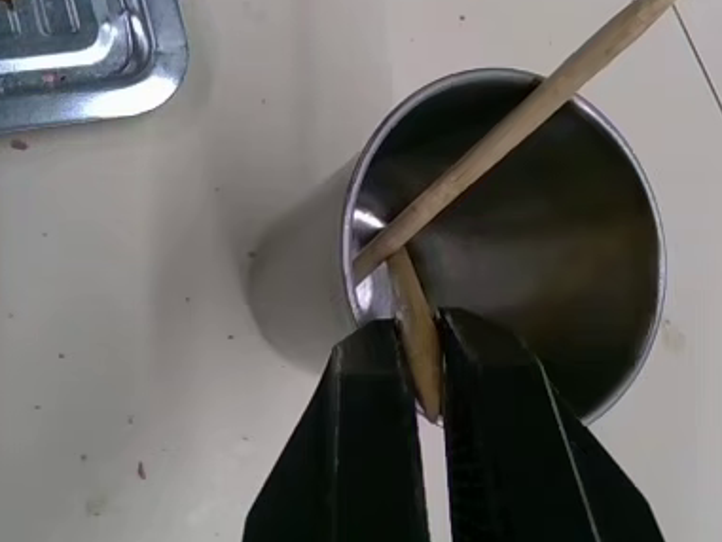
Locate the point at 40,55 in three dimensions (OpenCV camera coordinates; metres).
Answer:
(-0.075, -0.051, 0.178)

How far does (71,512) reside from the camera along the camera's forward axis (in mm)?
176

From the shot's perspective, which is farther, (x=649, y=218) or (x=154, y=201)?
(x=154, y=201)

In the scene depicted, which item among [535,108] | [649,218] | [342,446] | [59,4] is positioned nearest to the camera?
[342,446]

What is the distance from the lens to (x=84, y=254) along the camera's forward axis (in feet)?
0.60

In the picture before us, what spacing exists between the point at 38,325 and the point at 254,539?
13.0cm

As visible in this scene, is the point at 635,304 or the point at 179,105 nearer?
the point at 635,304

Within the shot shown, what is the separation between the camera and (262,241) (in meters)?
0.20

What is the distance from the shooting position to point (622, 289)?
14.5cm

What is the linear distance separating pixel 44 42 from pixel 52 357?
2.93 inches

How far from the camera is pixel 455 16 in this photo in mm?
231

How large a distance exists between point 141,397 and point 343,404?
121mm

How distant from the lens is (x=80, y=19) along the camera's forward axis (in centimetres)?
18.3

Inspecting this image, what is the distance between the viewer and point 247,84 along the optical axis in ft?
0.66

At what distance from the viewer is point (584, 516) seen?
0.07m

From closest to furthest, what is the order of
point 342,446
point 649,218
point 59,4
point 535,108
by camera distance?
point 342,446
point 535,108
point 649,218
point 59,4

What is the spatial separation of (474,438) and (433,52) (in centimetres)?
17.5

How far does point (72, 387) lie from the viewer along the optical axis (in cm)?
17.9

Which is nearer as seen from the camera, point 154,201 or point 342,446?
point 342,446

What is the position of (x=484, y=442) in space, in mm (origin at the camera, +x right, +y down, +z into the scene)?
(12, 16, 72)

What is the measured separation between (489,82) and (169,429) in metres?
0.12

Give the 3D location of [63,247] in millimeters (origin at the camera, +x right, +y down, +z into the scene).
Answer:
(-71, -6, 182)

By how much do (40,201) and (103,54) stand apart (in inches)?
1.53
